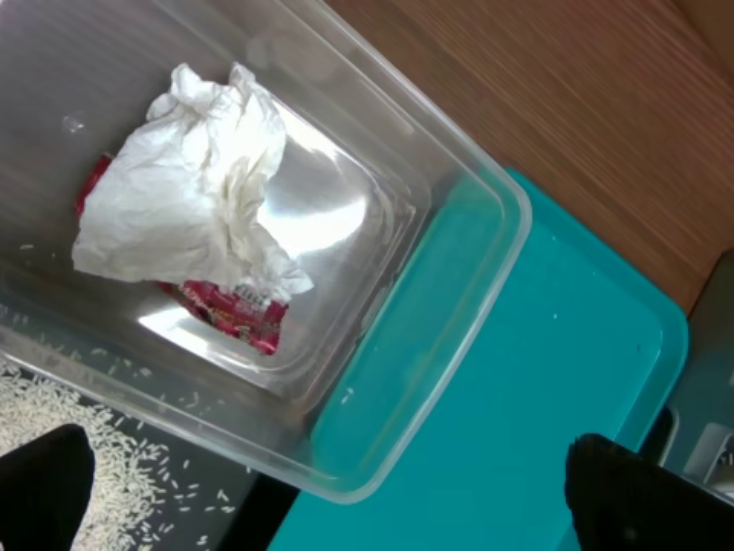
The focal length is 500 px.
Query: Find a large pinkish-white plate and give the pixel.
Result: No large pinkish-white plate in view
Query: How much farther from the camera is the point at (347, 453) than the napkin at (201, 175)? In millimetres, please. Number only.
Result: 98
